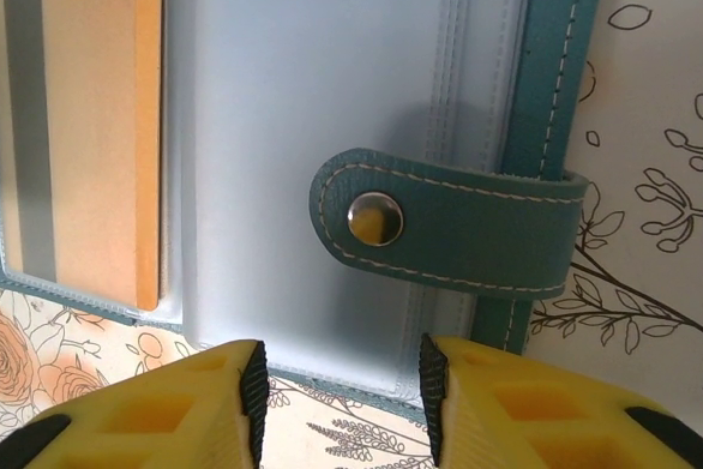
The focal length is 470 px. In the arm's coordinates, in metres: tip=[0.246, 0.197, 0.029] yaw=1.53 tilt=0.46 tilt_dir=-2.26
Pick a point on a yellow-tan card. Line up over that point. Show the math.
Yellow-tan card: pixel (72, 28)
Going straight down, the gripper lands at: (362, 333)
Offset right in the picture ≈ -0.070 m
Offset up in the picture ≈ 0.069 m
Picture right, in the arm's axes = (cos(yaw), sin(yaw)) = (cos(1.53), sin(1.53)) = (0.041, 0.999)
Picture up, in the arm's axes = (-sin(yaw), cos(yaw)) = (-0.999, 0.041)
Move = offset right × picture right + offset up × picture up = -0.070 × (0.041, 0.999) + 0.069 × (-0.999, 0.041) = (-0.072, -0.067) m
Target = tip + move = (0.246, 0.197) + (-0.072, -0.067) = (0.174, 0.130) m
Distance to move = √((-0.072)² + (-0.067)²) = 0.098 m
Already lined up (within 0.02 m)? 0.098 ≥ 0.02, so no
